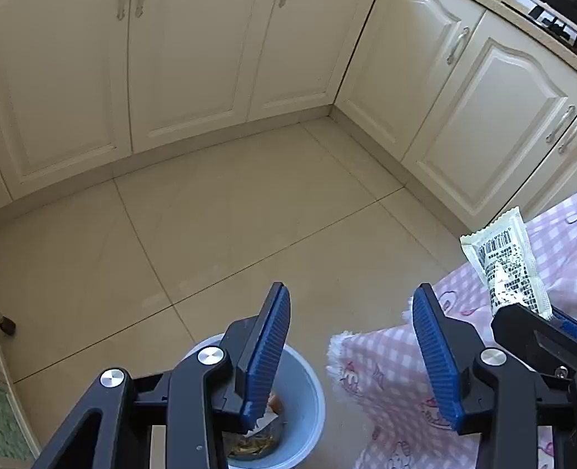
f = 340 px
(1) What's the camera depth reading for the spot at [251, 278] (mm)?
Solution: 917
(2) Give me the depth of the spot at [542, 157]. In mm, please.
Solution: 777
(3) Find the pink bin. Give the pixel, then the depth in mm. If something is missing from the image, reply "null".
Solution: null
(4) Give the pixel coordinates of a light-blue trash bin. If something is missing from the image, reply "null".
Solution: [303, 406]
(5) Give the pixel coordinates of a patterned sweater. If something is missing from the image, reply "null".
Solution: null
